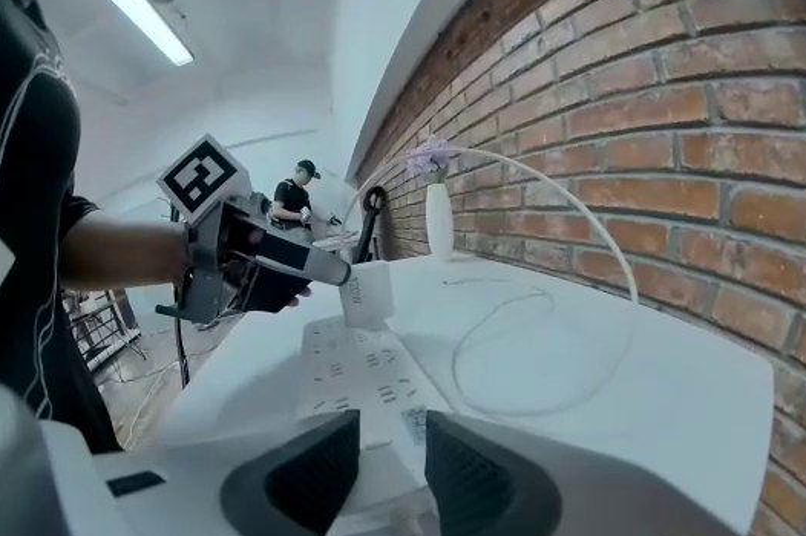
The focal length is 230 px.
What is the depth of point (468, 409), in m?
0.16
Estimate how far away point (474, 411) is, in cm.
15.4
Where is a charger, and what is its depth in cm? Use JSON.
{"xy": [370, 294], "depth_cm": 24.4}
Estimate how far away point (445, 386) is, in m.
0.18
